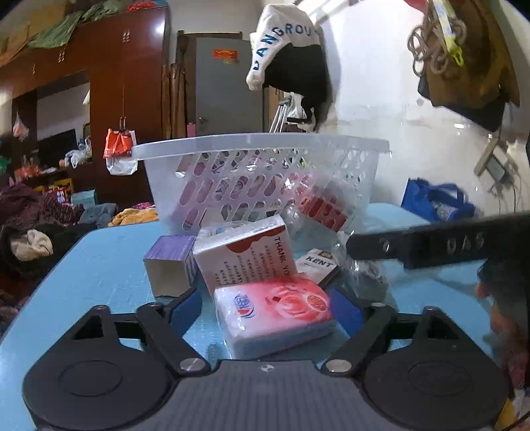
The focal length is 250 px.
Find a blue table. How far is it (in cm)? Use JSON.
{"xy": [99, 265], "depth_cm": 25.2}
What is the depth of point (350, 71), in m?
1.016
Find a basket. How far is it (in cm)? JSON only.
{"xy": [252, 172], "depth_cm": 22.5}
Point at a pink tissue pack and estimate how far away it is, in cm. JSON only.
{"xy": [275, 315], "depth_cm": 14.4}
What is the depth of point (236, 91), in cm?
241.8
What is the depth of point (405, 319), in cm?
8.3
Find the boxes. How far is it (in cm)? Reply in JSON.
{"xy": [245, 259], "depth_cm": 18.0}
